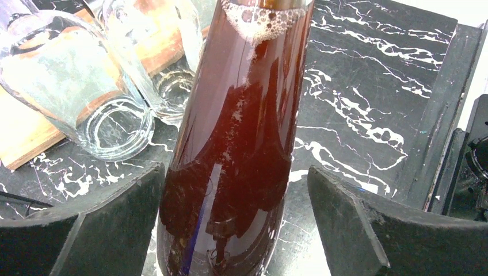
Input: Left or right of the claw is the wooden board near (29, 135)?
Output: left
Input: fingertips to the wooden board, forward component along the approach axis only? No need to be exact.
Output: 5in
